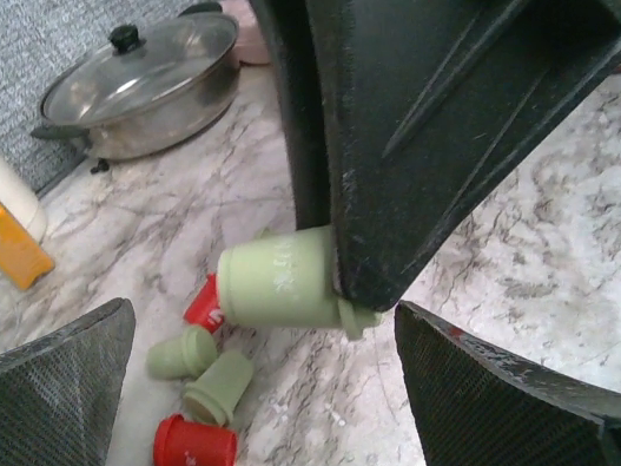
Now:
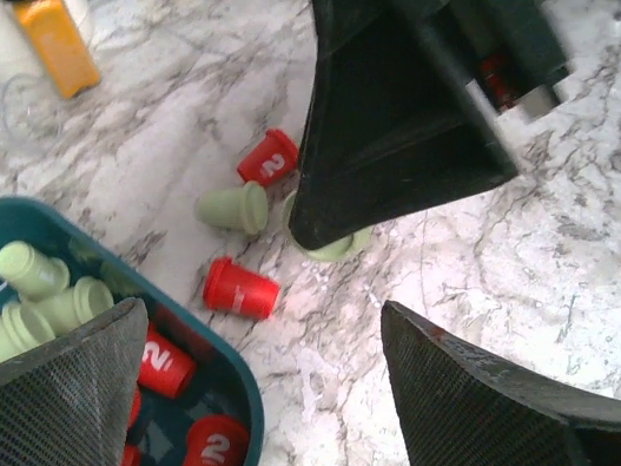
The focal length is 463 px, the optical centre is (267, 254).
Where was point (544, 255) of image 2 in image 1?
[500, 323]
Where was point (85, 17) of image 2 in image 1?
[35, 214]
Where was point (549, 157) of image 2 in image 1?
[477, 226]
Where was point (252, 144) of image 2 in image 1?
[196, 289]
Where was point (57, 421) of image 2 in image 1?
on the gripper
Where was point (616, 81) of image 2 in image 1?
hidden
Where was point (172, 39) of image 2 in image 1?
[116, 212]
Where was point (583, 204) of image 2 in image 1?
[523, 262]
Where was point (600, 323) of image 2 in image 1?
hidden
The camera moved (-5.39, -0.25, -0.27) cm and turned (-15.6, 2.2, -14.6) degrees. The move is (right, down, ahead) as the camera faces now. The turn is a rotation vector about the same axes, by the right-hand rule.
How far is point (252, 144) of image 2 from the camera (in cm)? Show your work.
In image 1: (196, 289)
Lens distortion: small
With the camera's turn undone = (196, 289) rotated by (15.6, -2.2, 14.6) degrees = (186, 141)
Shift in x = 186 - 252 = -66 px
Pixels from centre = 186 - 267 = -81 px
Depth = (focal length · move right - pixels from centre · move ahead) / shift = (463 · (-5.39) - (-81) · (-0.27)) / (-66) = (-2495.57 - 21.87) / (-66) = -2517.44 / (-66) = 38.1 cm
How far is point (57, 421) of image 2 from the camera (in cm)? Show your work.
In image 1: it moves with the camera, so can't triangulate
Depth ≈ 8.7 cm
